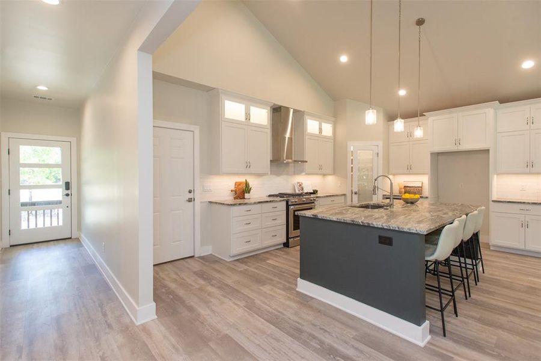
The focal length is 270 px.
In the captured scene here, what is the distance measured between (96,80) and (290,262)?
157 inches

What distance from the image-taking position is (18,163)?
197 inches

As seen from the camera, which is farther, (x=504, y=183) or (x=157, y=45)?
(x=504, y=183)

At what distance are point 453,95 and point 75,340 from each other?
21.9 ft

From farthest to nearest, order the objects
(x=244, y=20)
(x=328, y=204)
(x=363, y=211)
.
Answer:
(x=328, y=204), (x=244, y=20), (x=363, y=211)

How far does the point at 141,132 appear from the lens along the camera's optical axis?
7.97 ft

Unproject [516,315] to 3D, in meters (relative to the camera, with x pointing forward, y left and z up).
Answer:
(2.51, -2.32, -1.27)

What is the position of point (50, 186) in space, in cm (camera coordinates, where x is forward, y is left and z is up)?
(536, 444, -13)

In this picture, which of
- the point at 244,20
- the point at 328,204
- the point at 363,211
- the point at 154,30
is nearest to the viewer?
the point at 154,30

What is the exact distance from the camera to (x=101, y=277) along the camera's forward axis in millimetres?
3518

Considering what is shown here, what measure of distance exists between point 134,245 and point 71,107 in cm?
469

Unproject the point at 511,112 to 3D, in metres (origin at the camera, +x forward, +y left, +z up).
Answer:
(4.63, -4.21, 1.19)

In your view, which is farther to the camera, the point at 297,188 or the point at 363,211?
the point at 297,188

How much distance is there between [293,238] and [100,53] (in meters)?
4.00

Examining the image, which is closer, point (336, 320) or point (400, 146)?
point (336, 320)

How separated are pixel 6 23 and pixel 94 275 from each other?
2971 millimetres

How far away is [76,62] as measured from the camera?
11.1ft

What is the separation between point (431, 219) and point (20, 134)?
22.3 feet

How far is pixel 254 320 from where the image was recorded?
2457 millimetres

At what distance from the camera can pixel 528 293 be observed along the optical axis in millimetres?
2947

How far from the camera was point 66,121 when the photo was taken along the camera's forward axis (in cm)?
553

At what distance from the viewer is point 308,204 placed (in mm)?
5254

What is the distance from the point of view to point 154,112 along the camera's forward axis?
153 inches
